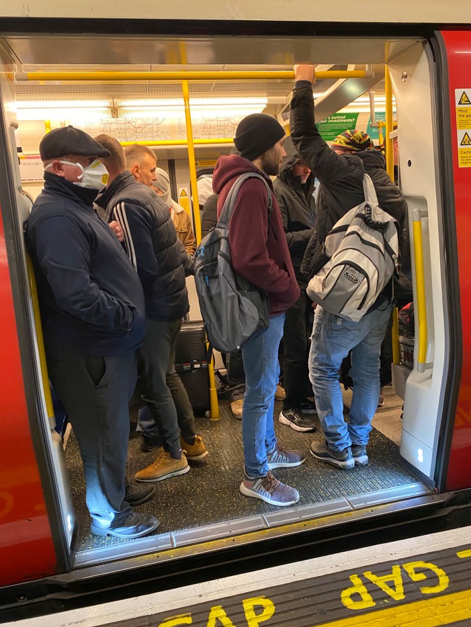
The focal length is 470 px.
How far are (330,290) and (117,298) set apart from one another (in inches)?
42.2

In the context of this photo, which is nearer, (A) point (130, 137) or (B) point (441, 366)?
(B) point (441, 366)

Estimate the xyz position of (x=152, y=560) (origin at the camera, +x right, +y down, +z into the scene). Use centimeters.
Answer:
(-36, 108, 207)

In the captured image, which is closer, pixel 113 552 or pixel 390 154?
pixel 113 552

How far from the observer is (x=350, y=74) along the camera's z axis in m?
2.86

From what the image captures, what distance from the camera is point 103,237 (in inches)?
80.0

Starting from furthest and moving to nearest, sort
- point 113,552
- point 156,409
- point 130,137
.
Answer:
point 130,137, point 156,409, point 113,552

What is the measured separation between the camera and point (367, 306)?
2.43 m

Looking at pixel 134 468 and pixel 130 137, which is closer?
pixel 134 468

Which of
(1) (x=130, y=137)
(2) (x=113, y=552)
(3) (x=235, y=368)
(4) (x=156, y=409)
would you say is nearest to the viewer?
(2) (x=113, y=552)

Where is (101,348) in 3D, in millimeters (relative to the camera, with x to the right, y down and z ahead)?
(-573, 151, 2033)

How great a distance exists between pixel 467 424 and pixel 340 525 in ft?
2.60

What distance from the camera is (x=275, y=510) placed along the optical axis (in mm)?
2379

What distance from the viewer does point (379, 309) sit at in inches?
103

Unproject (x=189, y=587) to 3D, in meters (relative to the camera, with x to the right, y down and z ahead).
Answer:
(-0.18, 1.08, 1.86)

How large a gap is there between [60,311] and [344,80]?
236 cm

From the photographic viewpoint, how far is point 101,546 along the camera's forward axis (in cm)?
216

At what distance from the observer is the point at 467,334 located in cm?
224

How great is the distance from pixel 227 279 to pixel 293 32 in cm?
108

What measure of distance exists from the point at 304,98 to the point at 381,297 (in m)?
1.12

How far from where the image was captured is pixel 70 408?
81.7 inches

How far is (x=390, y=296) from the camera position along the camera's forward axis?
262 cm

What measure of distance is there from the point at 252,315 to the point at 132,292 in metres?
0.56
